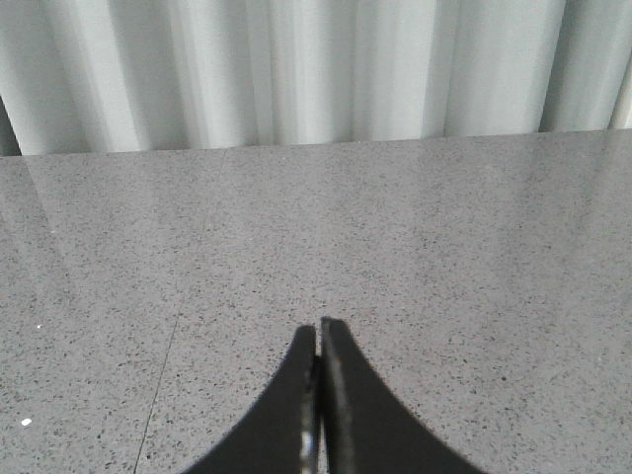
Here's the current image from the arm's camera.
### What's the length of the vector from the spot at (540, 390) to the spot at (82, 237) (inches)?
It's about 17.1 inches.

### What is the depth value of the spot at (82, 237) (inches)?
The camera is 19.6 inches from the spot at (82, 237).

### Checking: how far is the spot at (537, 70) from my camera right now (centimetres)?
65.1 centimetres, roughly.

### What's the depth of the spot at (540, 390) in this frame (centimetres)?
The spot at (540, 390) sits about 33.0 centimetres away.

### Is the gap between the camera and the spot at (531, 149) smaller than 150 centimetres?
yes

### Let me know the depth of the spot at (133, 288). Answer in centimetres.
Somewhere near 42.8 centimetres.

